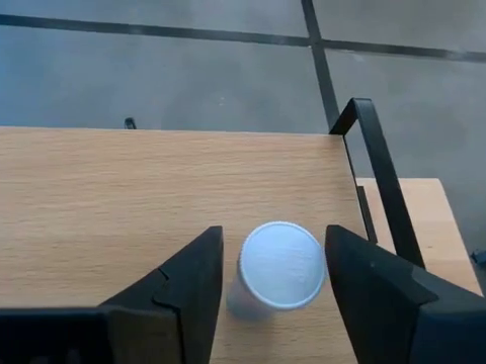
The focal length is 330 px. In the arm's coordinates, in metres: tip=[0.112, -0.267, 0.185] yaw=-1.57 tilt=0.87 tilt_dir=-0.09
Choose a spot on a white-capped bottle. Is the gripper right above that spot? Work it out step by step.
White-capped bottle: pixel (281, 265)
Where the gripper would land: (280, 237)
Error right in the image ~ -0.002 m
Error up in the image ~ -0.012 m
Image right, in the arm's axes = (cos(yaw), sin(yaw)) = (cos(-1.57), sin(-1.57)) = (0.001, -1.000)
Image up, in the arm's axes = (-sin(yaw), cos(yaw)) = (1.000, 0.001)
Move = error right * image right + error up * image up = -0.002 * (0.001, -1.000) + (-0.012) * (1.000, 0.001) = (-0.012, 0.002) m
Target = tip + move = (0.112, -0.267) + (-0.012, 0.002) = (0.100, -0.265) m
Distance to move = sqrt((-0.012)**2 + 0.002**2) = 0.012 m
Lined up (within 0.02 m)? 0.012 < 0.02, so yes
